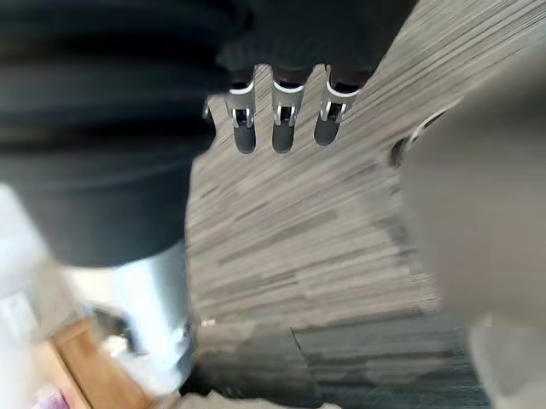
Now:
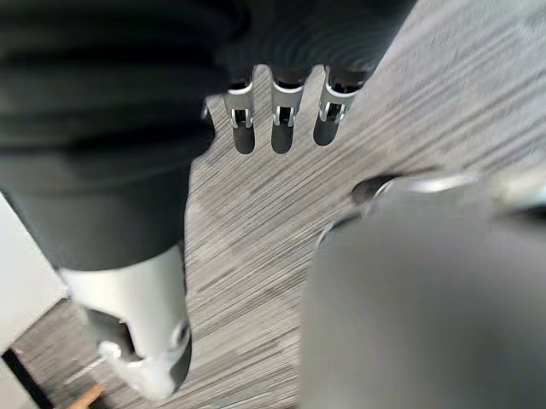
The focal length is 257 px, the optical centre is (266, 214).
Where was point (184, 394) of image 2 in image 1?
[212, 302]
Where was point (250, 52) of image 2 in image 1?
on the gripper
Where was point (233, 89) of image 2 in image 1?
on the gripper
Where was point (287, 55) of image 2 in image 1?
on the gripper
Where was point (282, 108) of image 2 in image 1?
on the gripper
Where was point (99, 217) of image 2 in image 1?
on the gripper
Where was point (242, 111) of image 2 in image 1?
on the gripper
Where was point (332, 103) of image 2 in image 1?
on the gripper
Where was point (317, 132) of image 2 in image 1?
on the gripper
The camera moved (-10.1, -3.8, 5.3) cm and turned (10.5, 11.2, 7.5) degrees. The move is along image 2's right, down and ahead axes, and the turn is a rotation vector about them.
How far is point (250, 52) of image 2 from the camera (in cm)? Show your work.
Match in image 1: it moves with the camera, so can't triangulate
Depth by eye ≈ 6.6 cm
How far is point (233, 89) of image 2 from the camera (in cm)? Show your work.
Match in image 1: it moves with the camera, so can't triangulate
Depth by eye ≈ 13.2 cm
